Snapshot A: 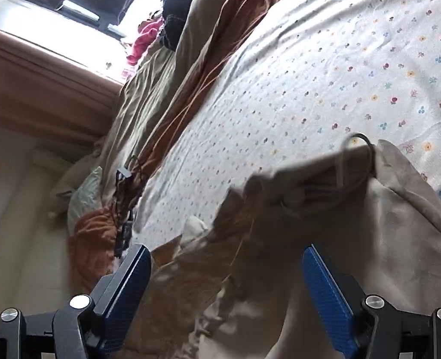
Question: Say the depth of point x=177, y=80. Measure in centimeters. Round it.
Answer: 82

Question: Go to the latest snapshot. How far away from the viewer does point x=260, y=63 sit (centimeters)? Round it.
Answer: 46

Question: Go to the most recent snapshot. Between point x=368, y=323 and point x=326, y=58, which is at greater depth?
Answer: point x=326, y=58

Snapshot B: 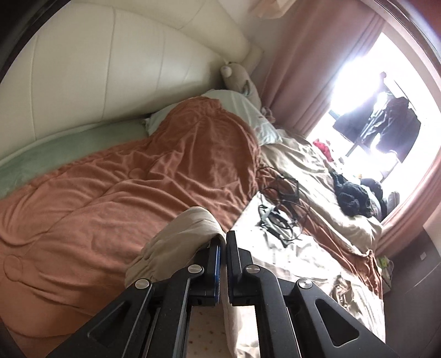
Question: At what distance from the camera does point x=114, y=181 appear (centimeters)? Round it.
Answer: 33

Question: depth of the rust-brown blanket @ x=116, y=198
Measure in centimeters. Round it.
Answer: 31

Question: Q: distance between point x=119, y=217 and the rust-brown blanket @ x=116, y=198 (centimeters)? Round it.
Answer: 5

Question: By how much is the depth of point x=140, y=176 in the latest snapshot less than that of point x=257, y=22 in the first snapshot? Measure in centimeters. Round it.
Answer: 17

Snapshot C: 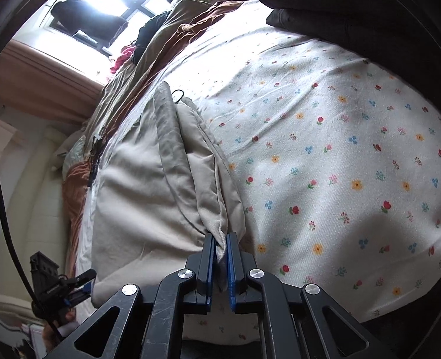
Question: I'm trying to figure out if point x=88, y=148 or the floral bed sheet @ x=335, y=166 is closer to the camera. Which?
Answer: floral bed sheet @ x=335, y=166

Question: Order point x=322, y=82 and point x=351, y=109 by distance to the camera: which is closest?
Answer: point x=351, y=109

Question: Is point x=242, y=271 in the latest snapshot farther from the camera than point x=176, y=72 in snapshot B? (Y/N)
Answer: N.

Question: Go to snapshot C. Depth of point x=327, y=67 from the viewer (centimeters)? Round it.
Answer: 14

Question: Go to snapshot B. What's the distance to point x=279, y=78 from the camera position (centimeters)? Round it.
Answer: 105

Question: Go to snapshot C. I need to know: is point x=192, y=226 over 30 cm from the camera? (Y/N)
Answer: N.

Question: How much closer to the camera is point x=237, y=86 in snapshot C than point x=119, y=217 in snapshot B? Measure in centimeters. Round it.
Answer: 6

